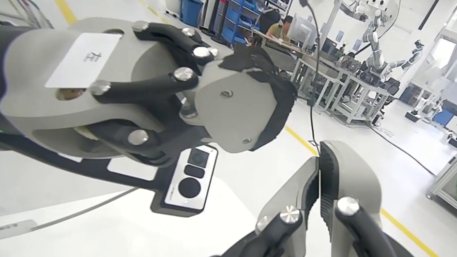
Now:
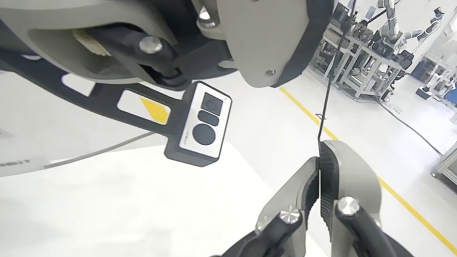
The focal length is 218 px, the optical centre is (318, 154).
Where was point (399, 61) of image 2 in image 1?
[386, 88]
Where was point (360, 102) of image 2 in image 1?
[352, 127]
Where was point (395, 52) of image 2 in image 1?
[382, 80]
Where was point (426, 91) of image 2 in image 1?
[415, 114]
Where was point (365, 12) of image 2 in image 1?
[352, 44]
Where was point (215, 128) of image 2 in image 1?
[201, 180]
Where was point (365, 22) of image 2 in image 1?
[352, 54]
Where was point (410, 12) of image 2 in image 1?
[394, 44]
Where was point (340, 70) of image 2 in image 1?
[331, 98]
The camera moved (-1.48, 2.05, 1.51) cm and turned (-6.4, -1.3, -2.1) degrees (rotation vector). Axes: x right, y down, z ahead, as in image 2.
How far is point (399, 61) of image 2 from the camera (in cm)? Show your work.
In image 1: (386, 88)
Lens distortion: small
Corrected for the turn = (386, 88) rotated by (6.4, 1.3, 2.1) degrees = (397, 63)
Parallax in x = 397 - 399 = -2 px, too small to triangulate
Depth ≈ 410.9 cm
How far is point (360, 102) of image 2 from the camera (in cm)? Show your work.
In image 1: (352, 127)
Lens distortion: small
Corrected for the turn = (352, 127) rotated by (6.4, 1.3, 2.1) degrees = (359, 103)
Parallax in x = 359 - 360 = -1 px, too small to triangulate
Depth ≈ 387.7 cm
